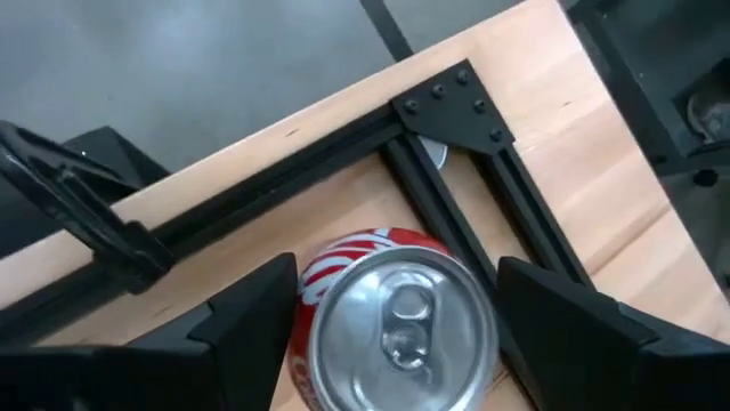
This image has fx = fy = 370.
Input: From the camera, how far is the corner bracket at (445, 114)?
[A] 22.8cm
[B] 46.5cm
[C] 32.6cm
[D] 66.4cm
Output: A
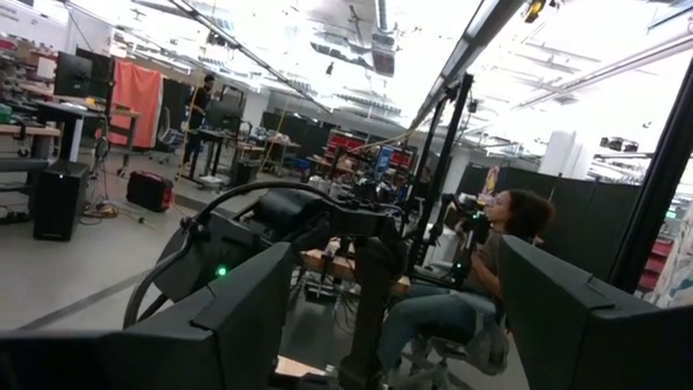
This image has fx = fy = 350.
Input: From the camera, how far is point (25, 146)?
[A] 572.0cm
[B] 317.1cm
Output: B
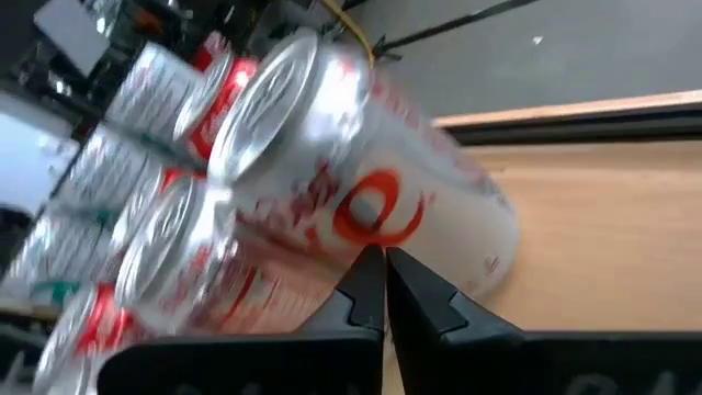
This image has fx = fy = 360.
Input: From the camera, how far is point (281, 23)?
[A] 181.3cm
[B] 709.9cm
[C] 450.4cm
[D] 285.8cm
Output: D
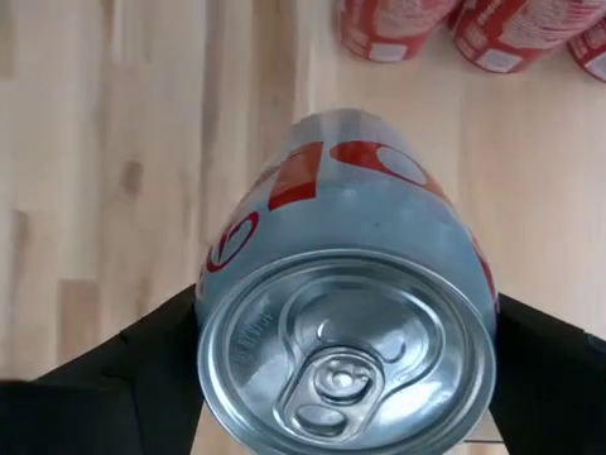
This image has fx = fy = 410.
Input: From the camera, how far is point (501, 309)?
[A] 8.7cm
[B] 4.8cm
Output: A
